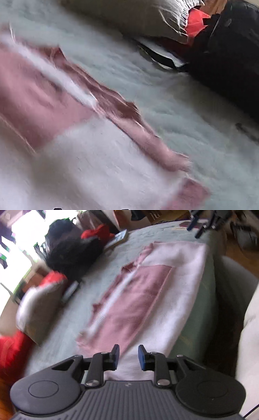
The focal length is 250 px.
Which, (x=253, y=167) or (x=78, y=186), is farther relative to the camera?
(x=253, y=167)

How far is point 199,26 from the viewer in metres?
1.031

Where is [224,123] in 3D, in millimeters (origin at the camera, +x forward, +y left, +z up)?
(589, -230, -36)

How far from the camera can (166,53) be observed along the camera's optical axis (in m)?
0.804

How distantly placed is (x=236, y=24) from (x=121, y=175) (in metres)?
0.635

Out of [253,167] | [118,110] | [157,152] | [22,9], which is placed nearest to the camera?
[157,152]

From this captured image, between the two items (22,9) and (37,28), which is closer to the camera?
(37,28)

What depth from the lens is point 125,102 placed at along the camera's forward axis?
423 millimetres

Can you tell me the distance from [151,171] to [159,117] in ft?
0.492

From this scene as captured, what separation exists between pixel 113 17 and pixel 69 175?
2.270 ft

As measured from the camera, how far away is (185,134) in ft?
1.493

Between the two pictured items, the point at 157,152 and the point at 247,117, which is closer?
the point at 157,152

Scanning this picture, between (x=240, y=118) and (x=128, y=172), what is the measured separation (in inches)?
19.48

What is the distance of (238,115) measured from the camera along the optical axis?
0.684 metres

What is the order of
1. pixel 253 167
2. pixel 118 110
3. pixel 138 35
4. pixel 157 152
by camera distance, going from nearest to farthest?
pixel 157 152 → pixel 118 110 → pixel 253 167 → pixel 138 35

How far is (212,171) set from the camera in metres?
0.405

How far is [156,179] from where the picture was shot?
1.016 feet

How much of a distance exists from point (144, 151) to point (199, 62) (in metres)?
0.473

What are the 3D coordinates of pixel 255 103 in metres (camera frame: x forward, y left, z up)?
(0.692, -0.375, 0.020)

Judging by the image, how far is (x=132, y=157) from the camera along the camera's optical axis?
323mm

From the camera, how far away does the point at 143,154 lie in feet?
1.104

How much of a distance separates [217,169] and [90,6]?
69.1 centimetres

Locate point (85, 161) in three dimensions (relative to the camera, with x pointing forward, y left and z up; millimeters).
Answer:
(283, 50, -64)
